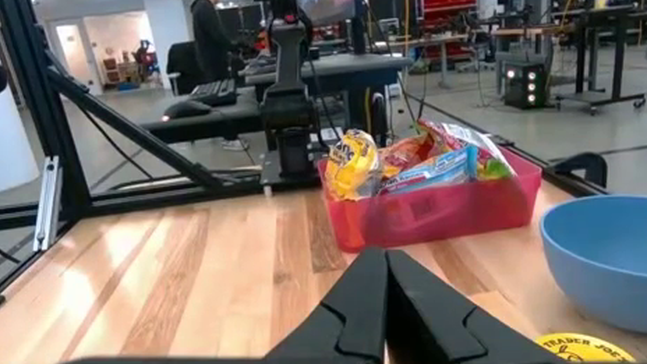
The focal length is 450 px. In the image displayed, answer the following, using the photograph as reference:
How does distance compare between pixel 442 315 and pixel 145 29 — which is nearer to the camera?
pixel 442 315

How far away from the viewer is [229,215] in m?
0.689

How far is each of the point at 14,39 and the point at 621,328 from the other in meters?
0.809

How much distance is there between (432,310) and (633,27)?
6.104 meters

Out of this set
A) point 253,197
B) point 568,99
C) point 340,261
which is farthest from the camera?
point 568,99

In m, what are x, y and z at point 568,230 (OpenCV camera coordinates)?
(0.225, 0.045, 0.406)

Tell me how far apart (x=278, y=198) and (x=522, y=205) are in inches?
14.58

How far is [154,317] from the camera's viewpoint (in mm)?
451

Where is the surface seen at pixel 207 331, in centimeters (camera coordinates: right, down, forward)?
(-10.6, 13.6, 41.6)

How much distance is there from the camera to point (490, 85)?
570.2cm

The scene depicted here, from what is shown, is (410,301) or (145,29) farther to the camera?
(145,29)

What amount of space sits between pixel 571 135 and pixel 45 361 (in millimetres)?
4167

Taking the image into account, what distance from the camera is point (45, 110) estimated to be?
696mm

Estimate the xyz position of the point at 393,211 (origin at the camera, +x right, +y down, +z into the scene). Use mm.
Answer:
(79, 33, 507)

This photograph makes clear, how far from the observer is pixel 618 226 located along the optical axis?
40.7 cm

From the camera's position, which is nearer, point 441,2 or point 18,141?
point 18,141

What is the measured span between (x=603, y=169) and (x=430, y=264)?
0.346 metres

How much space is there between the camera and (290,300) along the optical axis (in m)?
0.447

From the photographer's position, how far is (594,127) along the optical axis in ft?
12.932

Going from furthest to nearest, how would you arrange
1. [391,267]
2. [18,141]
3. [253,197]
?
1. [18,141]
2. [253,197]
3. [391,267]

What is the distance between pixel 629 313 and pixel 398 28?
5.050m

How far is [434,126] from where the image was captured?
1.882ft

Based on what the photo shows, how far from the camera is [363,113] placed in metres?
1.614
